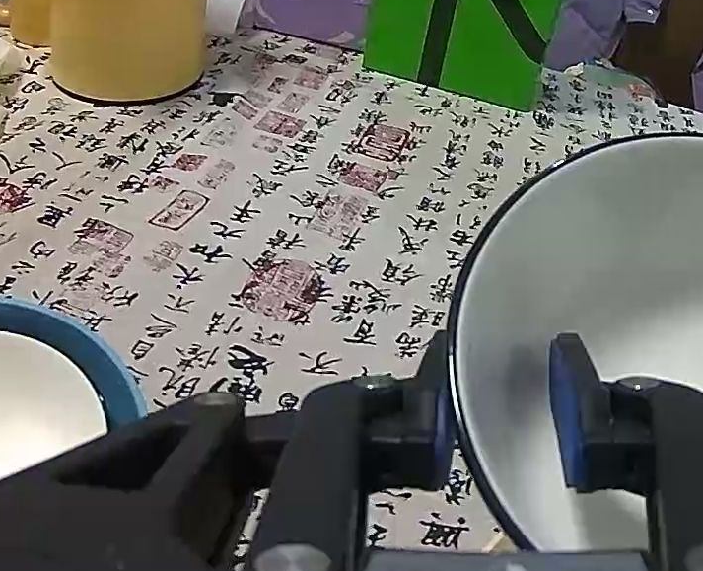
Any idea how far the surface at column 275, row 363 is from the surface at column 316, row 214? Report lengths in cm.
Answer: 14.6 cm
Any idea how far the surface at column 310, row 178 is from the surface at column 666, row 97? Report lengths in cm.
Answer: 96.9 cm
Any idea how far the surface at column 420, row 298 is from the surface at column 611, row 78? Report lengths in cm.
Answer: 81.8 cm
Next: the surface at column 611, row 78 or the surface at column 310, row 178, which is closer to the camera?
Answer: the surface at column 310, row 178
Which would the camera see as farther away: the surface at column 71, row 150 or the surface at column 420, row 298?
Answer: the surface at column 71, row 150
What's the difference between how far the surface at column 666, row 97 is and how far the surface at column 316, row 214 is from the camera? Report lengths in cm.
Answer: 73.3 cm
